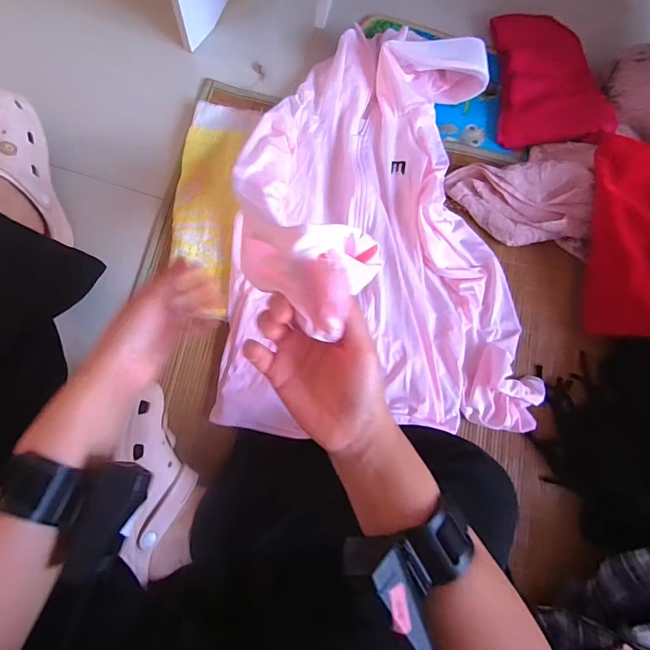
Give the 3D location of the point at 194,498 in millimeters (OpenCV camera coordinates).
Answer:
(-160, 203, 500)

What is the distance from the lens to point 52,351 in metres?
0.474

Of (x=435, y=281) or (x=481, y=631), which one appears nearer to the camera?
(x=481, y=631)

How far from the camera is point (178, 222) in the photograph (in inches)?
21.64

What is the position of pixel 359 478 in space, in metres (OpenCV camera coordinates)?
(0.022, 0.105, 0.305)

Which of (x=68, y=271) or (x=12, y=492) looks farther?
(x=68, y=271)

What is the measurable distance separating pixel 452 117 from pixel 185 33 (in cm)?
44.8

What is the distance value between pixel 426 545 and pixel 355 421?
84mm

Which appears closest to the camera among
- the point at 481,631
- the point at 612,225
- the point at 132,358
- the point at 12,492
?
the point at 12,492

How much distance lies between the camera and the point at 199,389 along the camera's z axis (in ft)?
1.841

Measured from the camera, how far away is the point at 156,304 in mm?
325

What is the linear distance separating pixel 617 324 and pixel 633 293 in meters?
0.046

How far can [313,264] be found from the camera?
0.264m

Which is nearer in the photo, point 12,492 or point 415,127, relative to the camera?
point 12,492

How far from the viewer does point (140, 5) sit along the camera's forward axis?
2.626 ft

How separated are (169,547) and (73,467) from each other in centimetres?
25.9

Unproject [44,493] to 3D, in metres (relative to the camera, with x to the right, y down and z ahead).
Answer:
(-0.185, 0.109, 0.264)

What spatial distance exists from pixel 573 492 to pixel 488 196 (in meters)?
0.415

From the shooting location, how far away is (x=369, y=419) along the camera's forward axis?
295mm

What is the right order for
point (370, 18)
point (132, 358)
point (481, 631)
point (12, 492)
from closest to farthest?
point (12, 492)
point (481, 631)
point (132, 358)
point (370, 18)

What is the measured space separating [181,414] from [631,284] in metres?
0.632

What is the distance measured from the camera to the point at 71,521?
27.0cm

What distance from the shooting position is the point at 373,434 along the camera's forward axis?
299 millimetres
